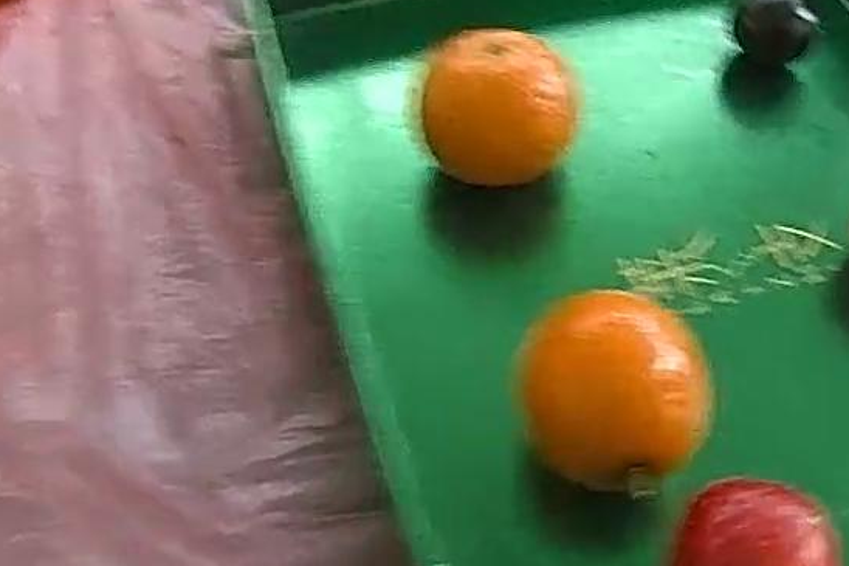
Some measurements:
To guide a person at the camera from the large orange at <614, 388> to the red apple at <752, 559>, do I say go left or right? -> Right
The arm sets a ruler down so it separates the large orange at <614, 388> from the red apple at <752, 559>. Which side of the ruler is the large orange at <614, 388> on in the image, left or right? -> Left
